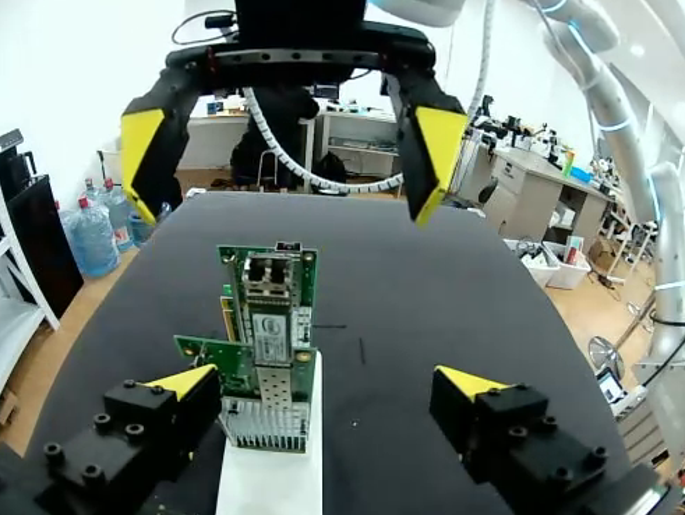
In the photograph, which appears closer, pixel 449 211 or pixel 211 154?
pixel 449 211

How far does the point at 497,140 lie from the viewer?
1.782 metres

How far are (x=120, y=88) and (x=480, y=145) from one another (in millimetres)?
3071

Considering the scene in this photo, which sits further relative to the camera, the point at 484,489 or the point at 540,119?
the point at 540,119

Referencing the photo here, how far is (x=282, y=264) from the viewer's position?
0.352 feet

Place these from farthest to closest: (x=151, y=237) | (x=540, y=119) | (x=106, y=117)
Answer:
1. (x=540, y=119)
2. (x=106, y=117)
3. (x=151, y=237)

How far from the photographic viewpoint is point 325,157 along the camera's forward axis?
7.435ft

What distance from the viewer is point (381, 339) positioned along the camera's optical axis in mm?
323

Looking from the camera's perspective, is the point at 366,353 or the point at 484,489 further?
the point at 366,353

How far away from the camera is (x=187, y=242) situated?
1.447ft

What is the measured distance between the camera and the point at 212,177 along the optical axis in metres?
2.753

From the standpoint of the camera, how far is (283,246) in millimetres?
182

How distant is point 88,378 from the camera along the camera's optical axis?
20.5 centimetres

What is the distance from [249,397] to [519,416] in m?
0.130

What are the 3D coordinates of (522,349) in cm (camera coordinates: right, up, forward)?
(23.9, -11.9, 32.1)

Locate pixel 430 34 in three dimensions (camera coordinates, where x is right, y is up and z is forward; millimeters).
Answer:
(889, 2162, 2148)

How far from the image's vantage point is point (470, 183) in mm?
2176

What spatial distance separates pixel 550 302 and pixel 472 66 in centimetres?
288.8

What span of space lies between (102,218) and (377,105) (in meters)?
2.446

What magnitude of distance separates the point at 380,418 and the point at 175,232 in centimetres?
44.5

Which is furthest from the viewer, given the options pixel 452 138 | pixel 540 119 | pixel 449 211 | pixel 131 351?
pixel 540 119

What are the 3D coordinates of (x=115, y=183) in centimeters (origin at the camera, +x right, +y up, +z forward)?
(-158.3, 53.4, 155.6)

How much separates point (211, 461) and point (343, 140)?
2702 millimetres
